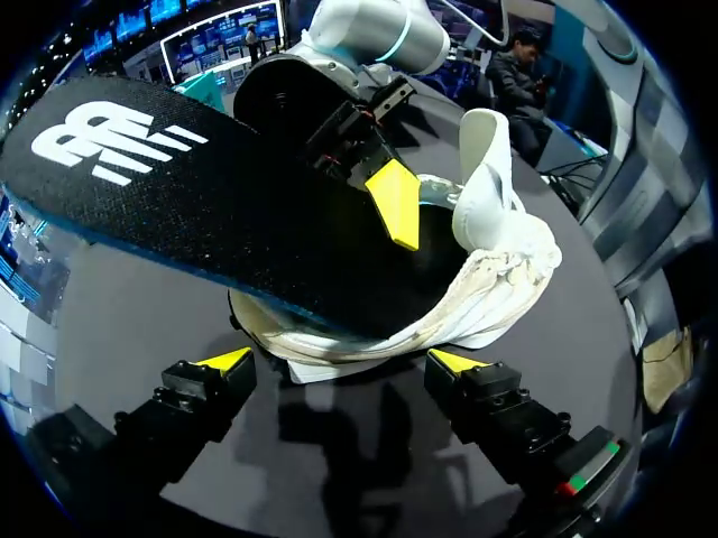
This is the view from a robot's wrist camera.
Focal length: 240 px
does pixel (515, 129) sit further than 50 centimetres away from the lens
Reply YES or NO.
YES

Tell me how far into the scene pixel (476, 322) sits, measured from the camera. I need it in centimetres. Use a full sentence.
The distance from the camera to pixel (476, 322) is 13.9 centimetres.

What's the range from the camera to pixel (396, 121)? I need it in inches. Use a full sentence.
The distance from the camera to pixel (396, 121) is 15.4 inches.

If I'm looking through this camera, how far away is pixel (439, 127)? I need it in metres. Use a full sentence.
The distance between the lens and pixel (439, 127) is 0.387 metres.

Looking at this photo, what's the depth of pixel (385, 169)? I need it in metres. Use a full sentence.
Looking through the camera, pixel (385, 169) is about 0.108 metres away.

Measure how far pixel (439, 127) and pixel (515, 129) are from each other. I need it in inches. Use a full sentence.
Measured in 3D, the distance from pixel (439, 127) to pixel (515, 129) is 45.4 inches.

